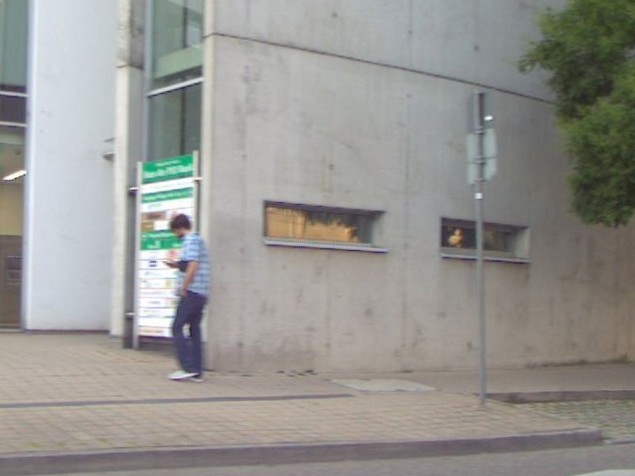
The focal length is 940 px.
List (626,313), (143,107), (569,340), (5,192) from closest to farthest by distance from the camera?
1. (143,107)
2. (569,340)
3. (626,313)
4. (5,192)

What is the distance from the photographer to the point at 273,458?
8.04 metres

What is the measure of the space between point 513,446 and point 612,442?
1336mm

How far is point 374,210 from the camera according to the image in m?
13.7

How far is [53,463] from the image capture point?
6986 millimetres

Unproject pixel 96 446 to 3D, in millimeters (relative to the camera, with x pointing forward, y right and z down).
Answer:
(7410, -1790, 1626)

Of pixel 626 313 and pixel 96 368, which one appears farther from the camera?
pixel 626 313

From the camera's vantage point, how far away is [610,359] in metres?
17.9

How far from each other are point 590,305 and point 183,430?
35.1 ft

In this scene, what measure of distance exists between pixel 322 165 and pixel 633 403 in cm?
505

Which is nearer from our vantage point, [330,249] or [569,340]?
[330,249]

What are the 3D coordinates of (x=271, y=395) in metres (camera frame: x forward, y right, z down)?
(10.69, -0.54, 1.71)

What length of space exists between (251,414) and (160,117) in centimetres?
596

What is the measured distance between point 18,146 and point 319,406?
11172 millimetres

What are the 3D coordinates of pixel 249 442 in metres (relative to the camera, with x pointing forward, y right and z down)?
(8.19, -0.60, 1.72)

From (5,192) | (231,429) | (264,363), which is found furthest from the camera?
(5,192)

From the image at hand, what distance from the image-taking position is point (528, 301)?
15963 mm

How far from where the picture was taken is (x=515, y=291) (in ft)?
51.6

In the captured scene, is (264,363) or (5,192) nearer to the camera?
(264,363)

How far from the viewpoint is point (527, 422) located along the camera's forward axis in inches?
407

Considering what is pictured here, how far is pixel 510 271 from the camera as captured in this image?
51.2 feet

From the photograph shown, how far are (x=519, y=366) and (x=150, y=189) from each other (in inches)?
259

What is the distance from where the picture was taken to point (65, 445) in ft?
24.3
